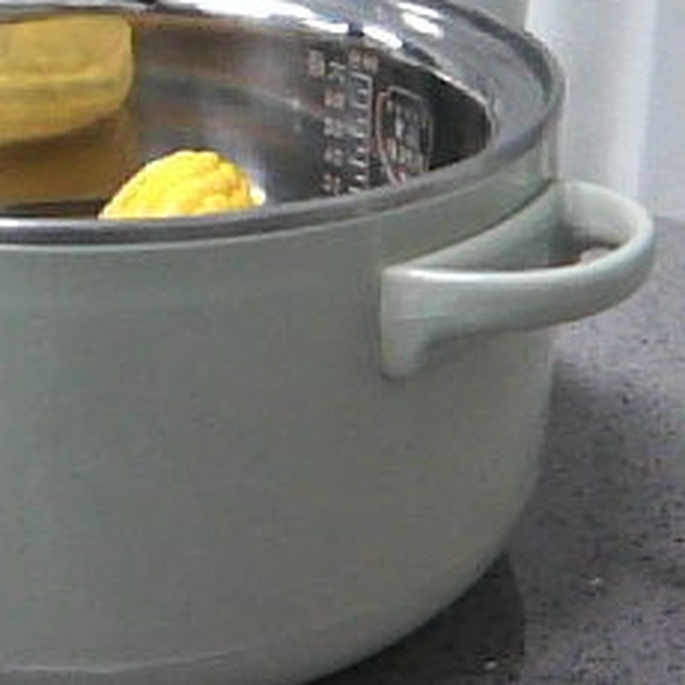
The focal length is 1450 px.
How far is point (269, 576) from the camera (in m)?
0.322
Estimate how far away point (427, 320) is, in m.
0.299
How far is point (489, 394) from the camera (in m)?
0.339
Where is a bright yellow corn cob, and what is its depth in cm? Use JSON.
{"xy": [180, 189], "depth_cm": 40.1}
